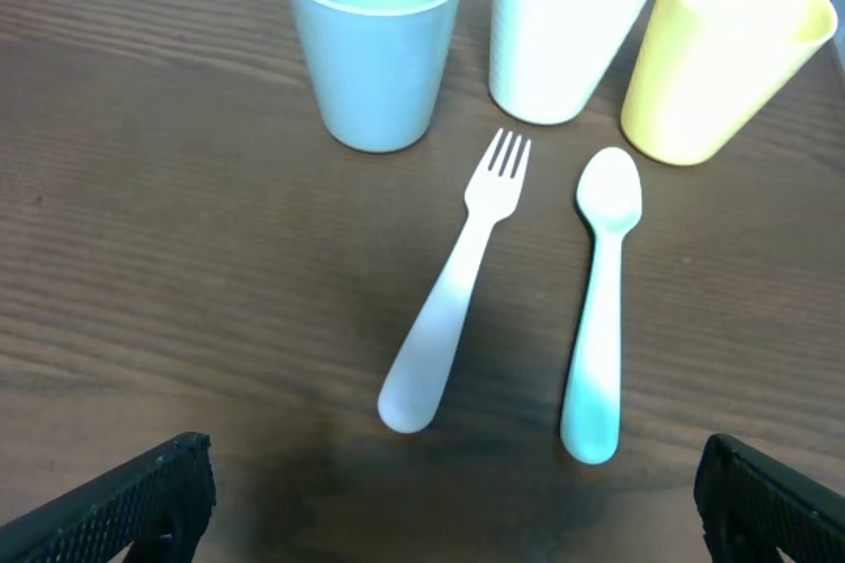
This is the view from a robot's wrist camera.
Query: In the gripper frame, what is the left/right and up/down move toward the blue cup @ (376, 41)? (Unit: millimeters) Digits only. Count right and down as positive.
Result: [-27, -70]
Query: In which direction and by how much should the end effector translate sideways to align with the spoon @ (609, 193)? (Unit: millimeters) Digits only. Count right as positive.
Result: +81
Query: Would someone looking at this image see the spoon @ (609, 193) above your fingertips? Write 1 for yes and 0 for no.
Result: 1
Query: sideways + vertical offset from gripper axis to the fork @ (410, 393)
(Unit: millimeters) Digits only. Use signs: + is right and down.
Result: [-13, +51]
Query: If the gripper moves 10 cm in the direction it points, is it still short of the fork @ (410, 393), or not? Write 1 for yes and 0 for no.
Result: 0
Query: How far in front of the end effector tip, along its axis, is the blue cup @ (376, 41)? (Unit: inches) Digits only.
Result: 5.8
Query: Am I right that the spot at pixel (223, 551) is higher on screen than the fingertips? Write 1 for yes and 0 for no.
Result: 0
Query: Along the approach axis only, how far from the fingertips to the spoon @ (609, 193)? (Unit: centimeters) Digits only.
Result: 17.7
